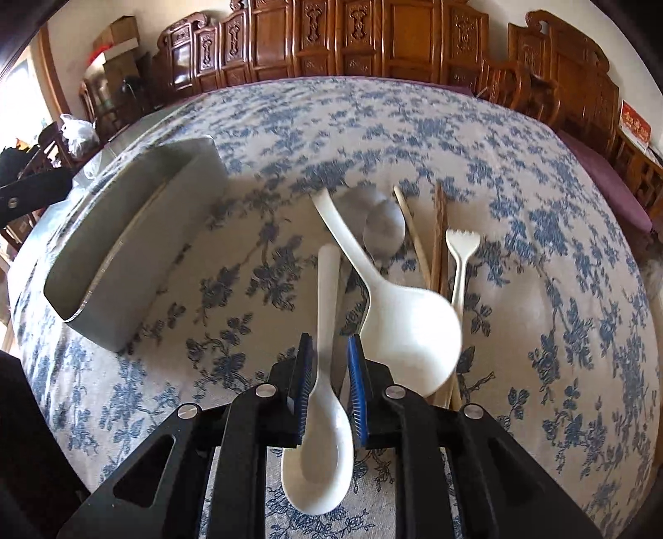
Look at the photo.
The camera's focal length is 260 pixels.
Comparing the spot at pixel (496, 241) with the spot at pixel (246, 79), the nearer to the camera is the spot at pixel (496, 241).
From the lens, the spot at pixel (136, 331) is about 14.8 cm away.
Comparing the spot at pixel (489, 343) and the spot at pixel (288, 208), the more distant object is the spot at pixel (288, 208).
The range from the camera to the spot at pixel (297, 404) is 7.5 cm.
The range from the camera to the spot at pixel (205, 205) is 20.6 cm.
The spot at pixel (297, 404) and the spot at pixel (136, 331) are 15.3 cm apart.
